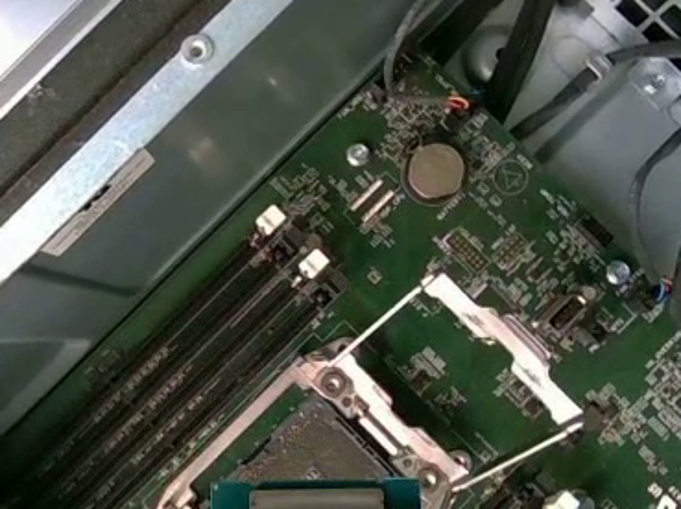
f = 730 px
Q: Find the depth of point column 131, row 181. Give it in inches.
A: 6.1 in
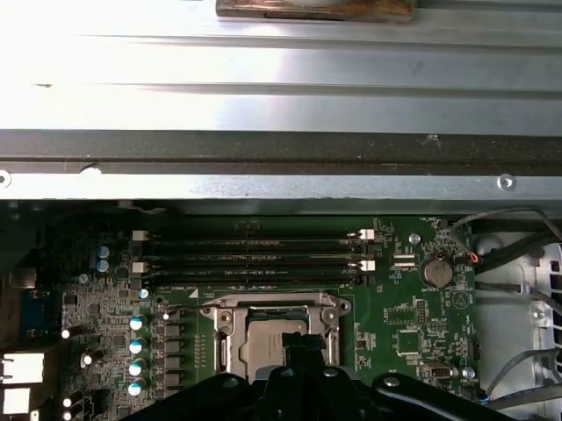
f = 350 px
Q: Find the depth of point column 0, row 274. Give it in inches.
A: 7.0 in
